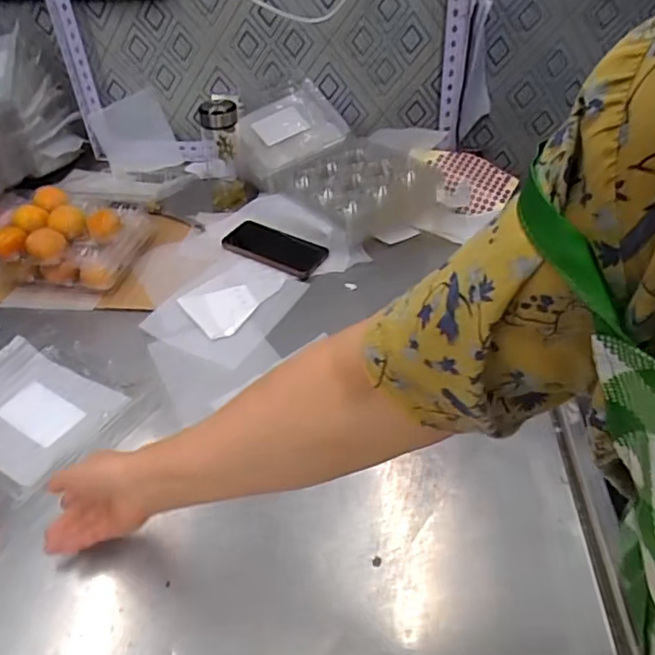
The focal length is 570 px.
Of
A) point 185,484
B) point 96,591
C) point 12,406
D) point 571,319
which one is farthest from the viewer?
point 12,406

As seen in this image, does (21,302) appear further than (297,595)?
Yes

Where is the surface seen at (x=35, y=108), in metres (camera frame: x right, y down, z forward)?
(-0.545, -0.409, 1.000)

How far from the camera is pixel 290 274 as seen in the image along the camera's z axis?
844mm

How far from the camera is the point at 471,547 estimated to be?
545 mm

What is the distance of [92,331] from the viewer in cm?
74.4

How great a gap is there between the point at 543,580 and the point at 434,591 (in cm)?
10.5

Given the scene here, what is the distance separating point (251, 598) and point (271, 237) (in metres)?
0.56

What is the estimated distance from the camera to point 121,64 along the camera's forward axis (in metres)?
1.08

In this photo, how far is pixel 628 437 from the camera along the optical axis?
0.925 feet

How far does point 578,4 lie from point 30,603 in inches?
48.87

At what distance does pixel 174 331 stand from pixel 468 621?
0.48 m

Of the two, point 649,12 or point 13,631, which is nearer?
point 13,631

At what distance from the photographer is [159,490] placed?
453mm

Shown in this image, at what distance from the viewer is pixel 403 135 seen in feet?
3.36

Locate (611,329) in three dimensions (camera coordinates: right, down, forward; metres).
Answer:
(0.111, 0.000, 0.234)

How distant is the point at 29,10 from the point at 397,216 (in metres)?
0.85

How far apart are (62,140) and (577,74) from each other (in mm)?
1009

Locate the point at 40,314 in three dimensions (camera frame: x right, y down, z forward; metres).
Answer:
(-0.414, -0.019, 0.784)

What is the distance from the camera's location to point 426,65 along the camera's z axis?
1.10 metres

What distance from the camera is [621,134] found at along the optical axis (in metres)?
0.21

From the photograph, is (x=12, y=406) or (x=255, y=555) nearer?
(x=255, y=555)

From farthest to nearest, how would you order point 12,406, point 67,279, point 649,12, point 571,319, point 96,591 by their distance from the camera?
point 649,12 → point 67,279 → point 12,406 → point 96,591 → point 571,319
